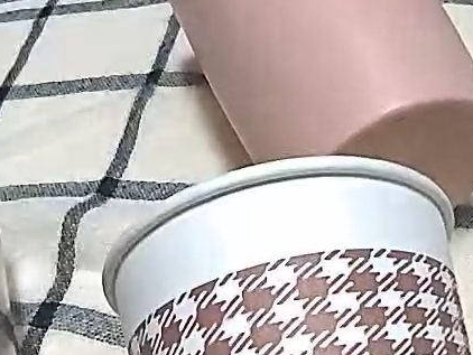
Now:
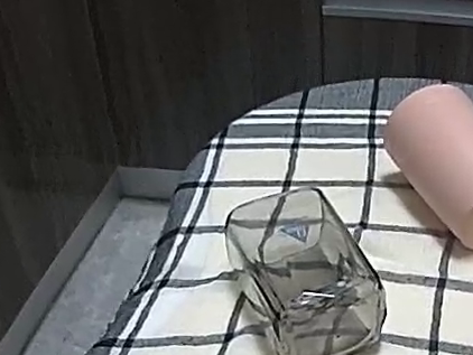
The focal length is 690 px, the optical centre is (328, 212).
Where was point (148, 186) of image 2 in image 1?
hidden
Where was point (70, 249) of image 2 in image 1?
out of view
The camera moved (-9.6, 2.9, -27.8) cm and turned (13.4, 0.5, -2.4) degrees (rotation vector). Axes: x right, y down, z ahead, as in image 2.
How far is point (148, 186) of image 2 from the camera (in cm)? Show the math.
In image 1: hidden, so can't triangulate
Depth by eye ~ 126.2 cm
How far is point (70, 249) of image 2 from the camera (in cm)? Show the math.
In image 1: out of view, so can't triangulate
Depth by eye ~ 109.9 cm
